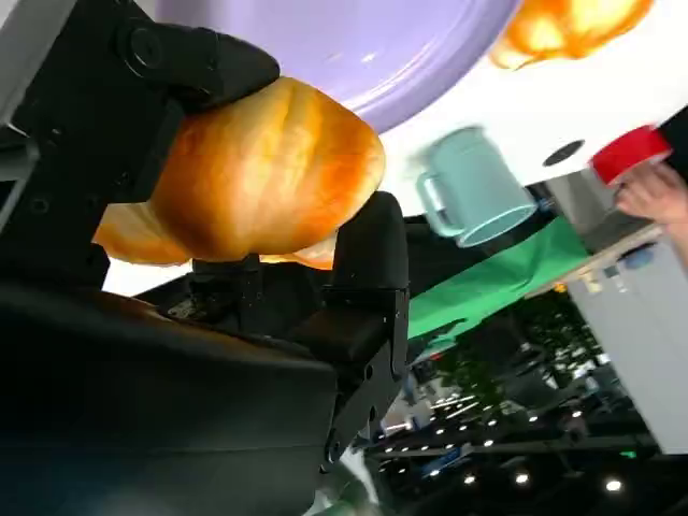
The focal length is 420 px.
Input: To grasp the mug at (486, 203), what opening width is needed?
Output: 8.6 cm
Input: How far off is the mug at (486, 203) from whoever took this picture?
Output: 37.0 cm
